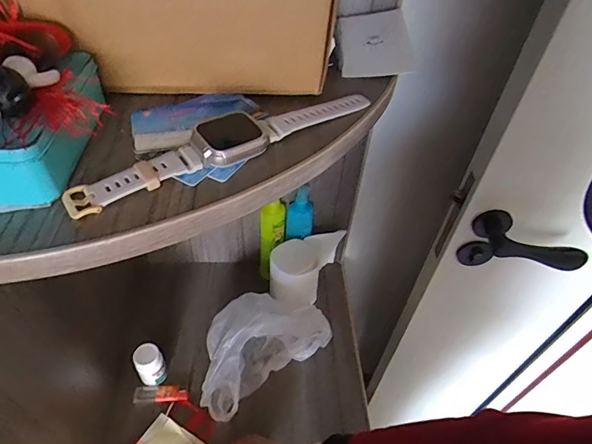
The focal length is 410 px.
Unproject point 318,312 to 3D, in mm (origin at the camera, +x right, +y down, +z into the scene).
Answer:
(34, 141, 642)

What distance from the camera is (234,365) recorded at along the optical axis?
0.581 metres

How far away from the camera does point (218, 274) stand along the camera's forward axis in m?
0.807

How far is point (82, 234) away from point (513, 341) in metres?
0.942

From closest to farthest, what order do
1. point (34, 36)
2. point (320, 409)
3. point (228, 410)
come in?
1. point (34, 36)
2. point (228, 410)
3. point (320, 409)

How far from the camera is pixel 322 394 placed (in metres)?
0.647

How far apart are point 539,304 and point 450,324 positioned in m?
0.187

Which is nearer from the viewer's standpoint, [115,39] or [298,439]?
[115,39]

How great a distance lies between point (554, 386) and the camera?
34.67 inches

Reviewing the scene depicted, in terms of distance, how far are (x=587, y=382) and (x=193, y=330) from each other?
2.662 feet

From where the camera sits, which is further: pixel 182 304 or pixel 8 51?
pixel 182 304

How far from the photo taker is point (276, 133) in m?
0.307

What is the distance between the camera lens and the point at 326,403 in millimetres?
640

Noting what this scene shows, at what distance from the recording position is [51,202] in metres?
0.251

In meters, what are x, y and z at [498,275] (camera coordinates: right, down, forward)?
(0.388, 0.102, 0.792)

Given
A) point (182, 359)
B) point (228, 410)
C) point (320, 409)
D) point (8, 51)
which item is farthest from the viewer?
point (182, 359)

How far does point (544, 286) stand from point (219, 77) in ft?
2.449

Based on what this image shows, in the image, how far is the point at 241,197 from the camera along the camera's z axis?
0.271 m

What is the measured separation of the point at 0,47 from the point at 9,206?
10.4cm

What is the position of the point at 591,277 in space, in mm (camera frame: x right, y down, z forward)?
(537, 100, 753)

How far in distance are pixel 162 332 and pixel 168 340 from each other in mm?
18

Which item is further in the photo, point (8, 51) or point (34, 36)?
point (34, 36)

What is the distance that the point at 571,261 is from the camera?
1.822ft
